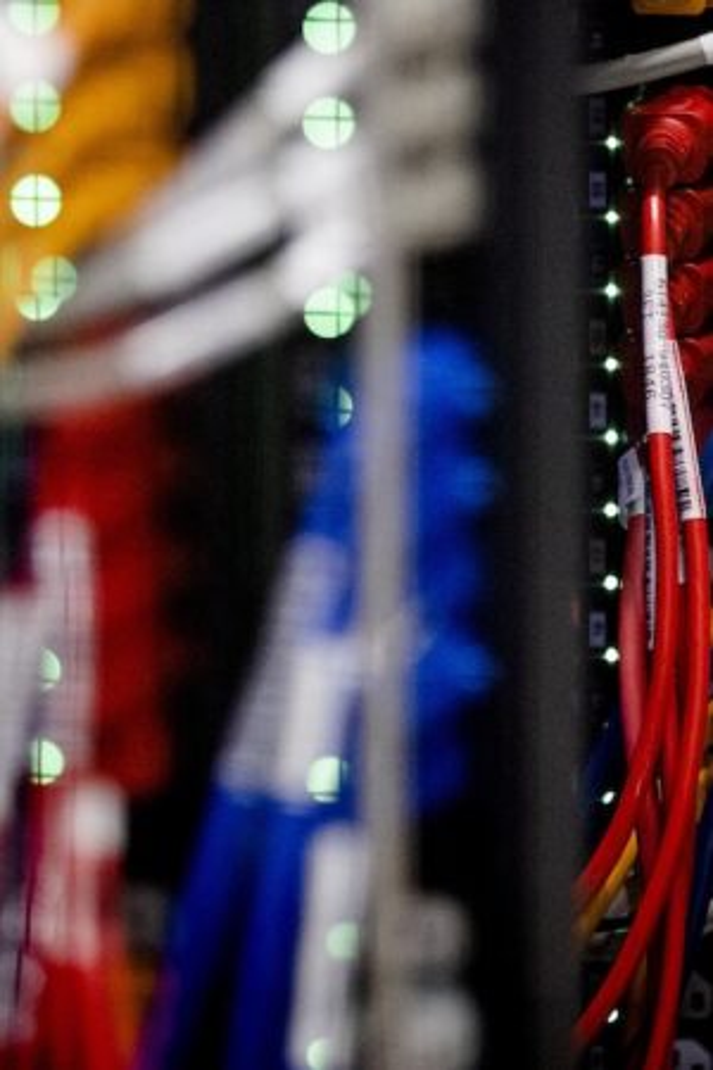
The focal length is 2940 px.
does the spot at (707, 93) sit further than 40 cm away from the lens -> Yes
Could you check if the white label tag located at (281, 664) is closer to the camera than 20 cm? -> No
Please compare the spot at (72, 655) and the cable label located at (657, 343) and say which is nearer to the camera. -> The spot at (72, 655)
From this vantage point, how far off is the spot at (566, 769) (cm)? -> 42 cm
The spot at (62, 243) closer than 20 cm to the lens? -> No
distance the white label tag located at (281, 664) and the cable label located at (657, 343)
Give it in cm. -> 27 cm
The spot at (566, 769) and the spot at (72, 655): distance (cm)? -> 7 cm
